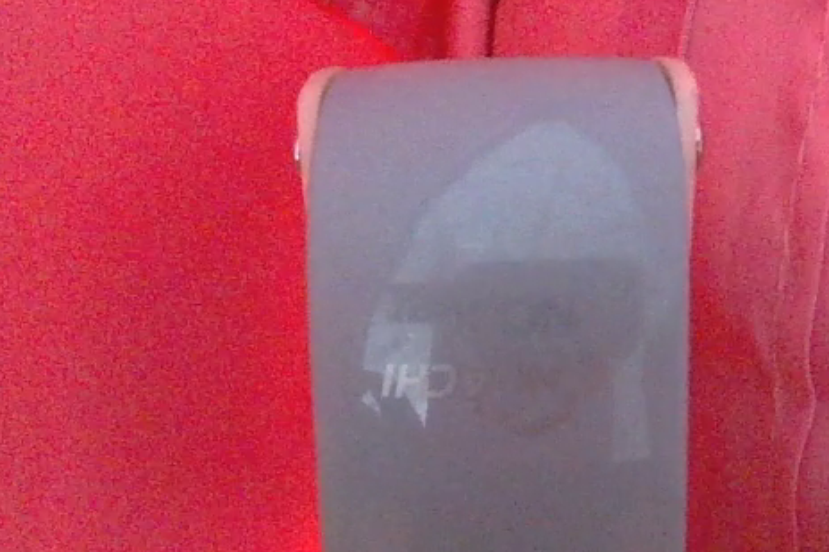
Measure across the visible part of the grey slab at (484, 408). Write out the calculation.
Real size ≈ 3.2 cm
Edges: (315, 408), (686, 408)
Apparent size = 686 - 315 = 371 px
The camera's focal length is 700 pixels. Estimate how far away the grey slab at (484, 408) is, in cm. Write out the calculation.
Depth = focal length * real size / apparent size = 700 * 3.2 / 371 = 6.0 cm
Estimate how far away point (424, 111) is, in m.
0.06
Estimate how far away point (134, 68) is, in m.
0.13
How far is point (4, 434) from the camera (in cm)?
11.9
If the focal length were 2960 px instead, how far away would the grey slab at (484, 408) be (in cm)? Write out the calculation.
Depth = focal length * real size / apparent size = 2960 * 3.2 / 371 = 25.5 cm
